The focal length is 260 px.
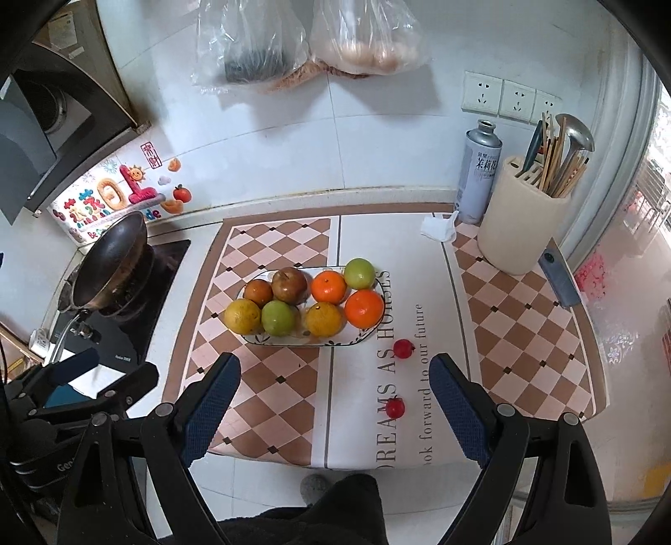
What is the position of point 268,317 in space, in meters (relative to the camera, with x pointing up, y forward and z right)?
(-0.052, 0.412, -0.107)

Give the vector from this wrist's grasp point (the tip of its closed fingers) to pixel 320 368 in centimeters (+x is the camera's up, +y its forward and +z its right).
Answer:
(-10.0, 28.0, -2.3)

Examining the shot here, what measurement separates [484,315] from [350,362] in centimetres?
25.8

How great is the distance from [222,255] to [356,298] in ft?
1.227

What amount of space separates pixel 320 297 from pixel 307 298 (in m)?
0.052

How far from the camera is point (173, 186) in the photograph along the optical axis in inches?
22.79

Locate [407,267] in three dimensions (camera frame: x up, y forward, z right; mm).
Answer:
(35, 500, 145)

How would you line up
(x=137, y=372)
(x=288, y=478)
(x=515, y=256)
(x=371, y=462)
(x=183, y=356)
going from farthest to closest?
(x=288, y=478) > (x=183, y=356) > (x=515, y=256) > (x=371, y=462) > (x=137, y=372)

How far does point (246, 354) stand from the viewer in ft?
1.441

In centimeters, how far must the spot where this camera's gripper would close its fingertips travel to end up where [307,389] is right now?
29.6

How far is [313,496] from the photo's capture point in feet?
2.628

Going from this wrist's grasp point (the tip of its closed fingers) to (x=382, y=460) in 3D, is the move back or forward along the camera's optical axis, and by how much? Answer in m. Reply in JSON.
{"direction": "forward", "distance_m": 0.182}

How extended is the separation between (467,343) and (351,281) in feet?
0.745

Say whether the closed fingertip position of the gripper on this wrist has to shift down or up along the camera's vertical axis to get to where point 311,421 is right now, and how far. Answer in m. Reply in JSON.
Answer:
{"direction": "down", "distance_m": 0.175}

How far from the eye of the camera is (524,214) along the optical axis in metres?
0.344

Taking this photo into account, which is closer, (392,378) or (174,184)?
(392,378)

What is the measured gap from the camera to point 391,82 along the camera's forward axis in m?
0.371

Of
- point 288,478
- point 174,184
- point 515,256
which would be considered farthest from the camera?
point 288,478

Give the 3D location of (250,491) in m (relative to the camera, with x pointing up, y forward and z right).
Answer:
(-0.956, 0.869, -0.386)

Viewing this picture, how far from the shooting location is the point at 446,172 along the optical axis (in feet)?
1.747

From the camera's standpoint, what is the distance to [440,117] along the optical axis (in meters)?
0.418

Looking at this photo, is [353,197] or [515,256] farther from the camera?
[353,197]

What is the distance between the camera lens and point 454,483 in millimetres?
784

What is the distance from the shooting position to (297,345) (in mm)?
408

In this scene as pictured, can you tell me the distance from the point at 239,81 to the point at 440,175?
0.477m

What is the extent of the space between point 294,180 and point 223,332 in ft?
1.256
